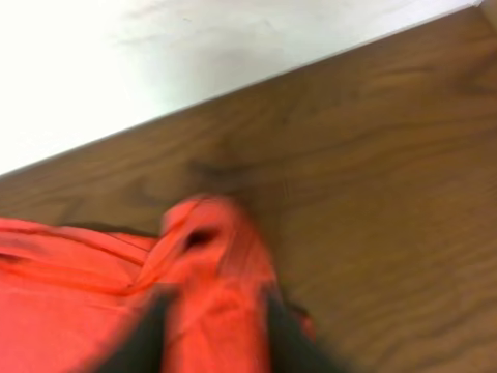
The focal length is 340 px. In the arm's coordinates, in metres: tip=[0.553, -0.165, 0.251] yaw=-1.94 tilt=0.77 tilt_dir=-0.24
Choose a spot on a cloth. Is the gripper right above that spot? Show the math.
Cloth: at (26, 298)
Where the gripper would land: (245, 304)
Error right in the picture: about -0.236 m
Error up in the picture: about 0.004 m
Picture right, in the arm's axes = (cos(yaw), sin(yaw)) = (cos(-1.94), sin(-1.94)) = (-0.361, -0.933)
Picture up, in the arm's axes = (-sin(yaw), cos(yaw)) = (0.933, -0.361)
Move = error right * picture right + error up * picture up = -0.236 * (-0.361, -0.933) + 0.004 * (0.933, -0.361) = (0.089, 0.219) m
New position = tip + move = (0.553, -0.165) + (0.089, 0.219) = (0.642, 0.054) m
Distance to move = sqrt(0.089^2 + 0.219^2) = 0.236 m
Lined up (within 0.02 m)? 0.236 >= 0.02, so no
